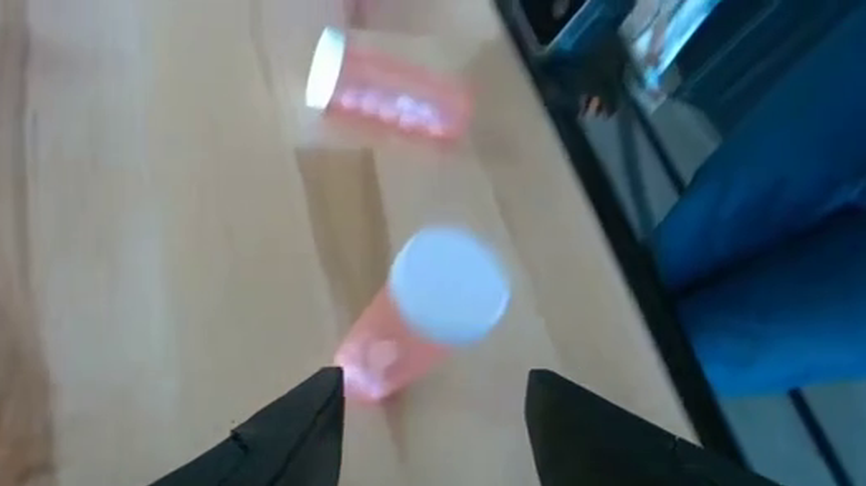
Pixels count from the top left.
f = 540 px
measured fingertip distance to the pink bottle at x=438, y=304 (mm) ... 20
